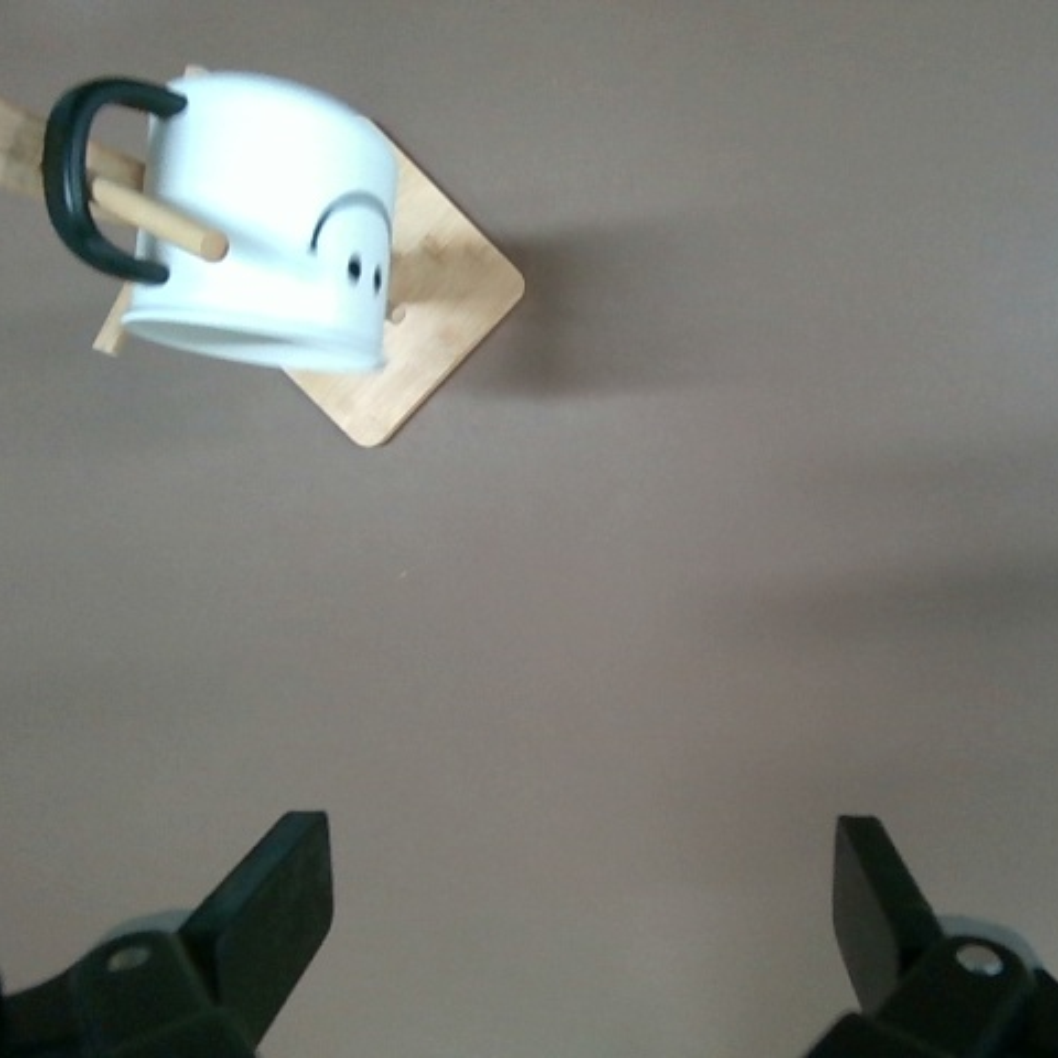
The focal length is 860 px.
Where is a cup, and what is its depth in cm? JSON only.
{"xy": [256, 155], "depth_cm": 28.7}
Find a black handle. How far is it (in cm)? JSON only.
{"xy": [69, 122], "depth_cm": 25.5}
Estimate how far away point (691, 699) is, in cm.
60.4
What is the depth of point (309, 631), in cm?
61.6
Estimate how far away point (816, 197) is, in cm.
55.1
